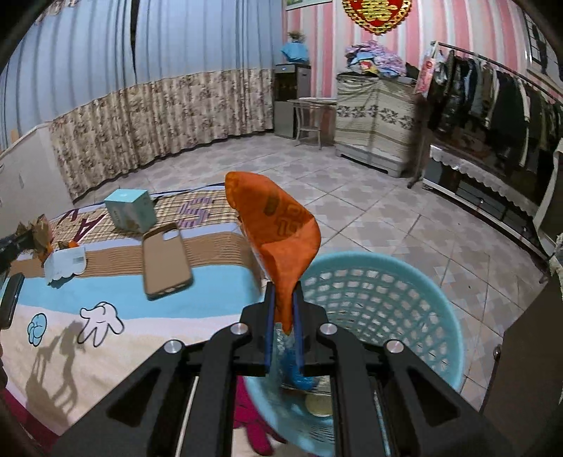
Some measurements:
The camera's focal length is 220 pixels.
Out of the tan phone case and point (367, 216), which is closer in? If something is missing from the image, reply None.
tan phone case
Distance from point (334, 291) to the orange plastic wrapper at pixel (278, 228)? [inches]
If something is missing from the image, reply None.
8.5
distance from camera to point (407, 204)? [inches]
53.7
